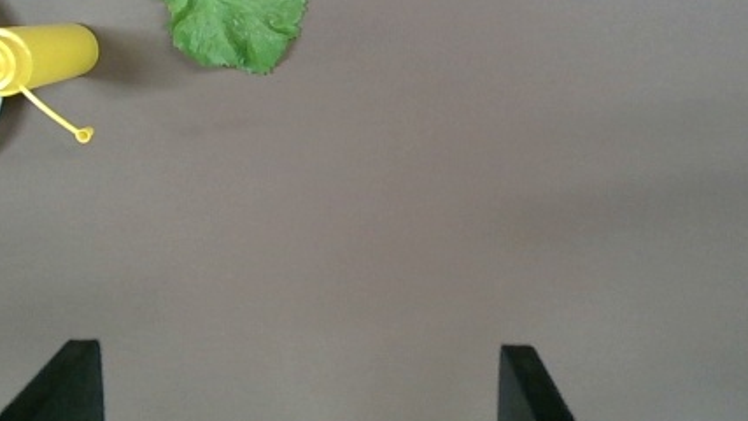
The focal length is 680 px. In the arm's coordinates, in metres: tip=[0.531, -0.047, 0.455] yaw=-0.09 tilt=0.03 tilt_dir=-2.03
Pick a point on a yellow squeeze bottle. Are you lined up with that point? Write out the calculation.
Yellow squeeze bottle: pixel (6, 62)
Spot straight below the gripper: (339, 106)
Offset right in the image ≈ -0.224 m
Offset up in the image ≈ 0.053 m
Image right, in the arm's axes = (cos(yaw), sin(yaw)) = (cos(-0.09), sin(-0.09)) = (0.996, -0.090)
Image up, in the arm's axes = (-sin(yaw), cos(yaw)) = (0.090, 0.996)
Move = offset right * image right + offset up * image up = -0.224 * (0.996, -0.090) + 0.053 * (0.090, 0.996) = (-0.218, 0.073) m
New position = tip + move = (0.531, -0.047) + (-0.218, 0.073) = (0.313, 0.026) m
Length of the move = sqrt((-0.218)^2 + 0.073^2) = 0.230 m
Lined up (within 0.02 m)? 0.230 >= 0.02, so no
